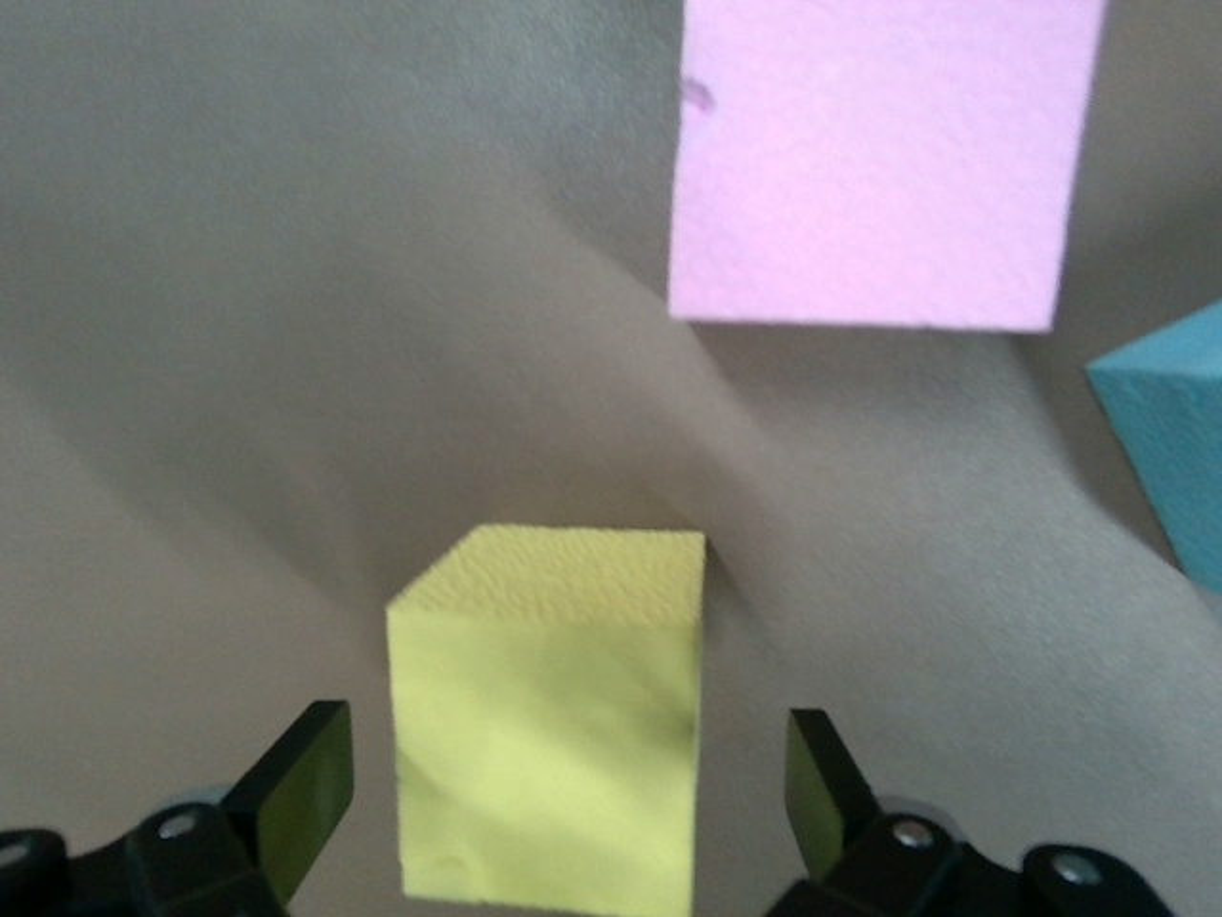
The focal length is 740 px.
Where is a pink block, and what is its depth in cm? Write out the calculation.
Position in the image: (871, 153)
Endpoints: (679, 154), (1076, 166)
Size in pixels = √((1076 − 679)² + (166 − 154)²) = 397 px
Physical size ≈ 5.9 cm
Distance = focal length × physical size / size in pixels = 740 × 5.9 / 397 = 11.0 cm
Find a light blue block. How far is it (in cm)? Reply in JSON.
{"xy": [1175, 459], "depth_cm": 15.3}
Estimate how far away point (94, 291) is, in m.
0.199
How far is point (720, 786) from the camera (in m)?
0.201
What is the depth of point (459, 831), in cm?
14.4
